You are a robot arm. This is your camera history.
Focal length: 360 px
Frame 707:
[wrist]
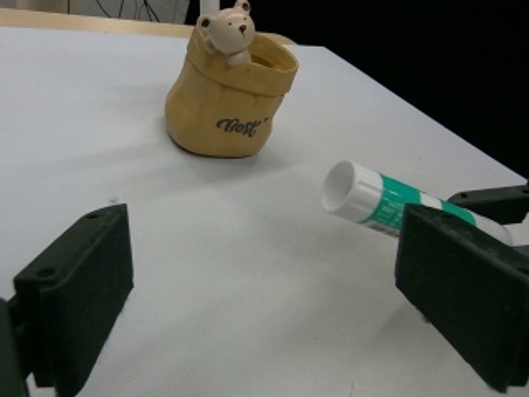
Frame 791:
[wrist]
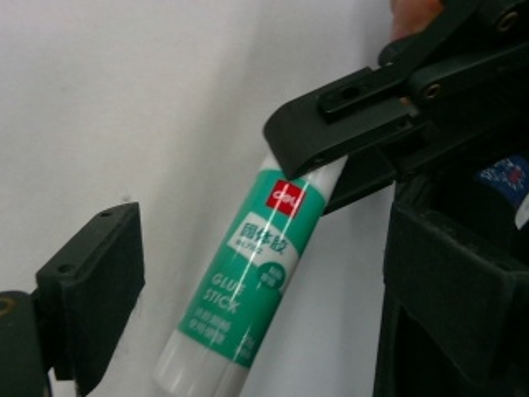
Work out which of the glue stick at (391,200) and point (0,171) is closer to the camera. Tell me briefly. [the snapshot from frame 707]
The glue stick at (391,200) sits closer.
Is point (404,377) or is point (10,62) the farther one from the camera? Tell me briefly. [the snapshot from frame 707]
My answer is point (10,62).
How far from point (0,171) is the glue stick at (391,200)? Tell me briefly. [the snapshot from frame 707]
I'd say 0.203m.
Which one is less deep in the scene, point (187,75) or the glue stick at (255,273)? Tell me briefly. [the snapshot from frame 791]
It's the glue stick at (255,273).
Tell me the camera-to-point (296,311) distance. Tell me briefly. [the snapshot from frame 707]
I'd say 0.197m.
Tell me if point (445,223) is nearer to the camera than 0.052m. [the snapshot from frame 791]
no
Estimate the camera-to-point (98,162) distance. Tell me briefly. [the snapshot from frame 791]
The depth is 0.169m.
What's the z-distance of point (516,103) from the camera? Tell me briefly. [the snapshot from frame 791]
It's about 0.137m away.
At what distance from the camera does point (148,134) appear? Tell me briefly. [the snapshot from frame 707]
About 0.263m.
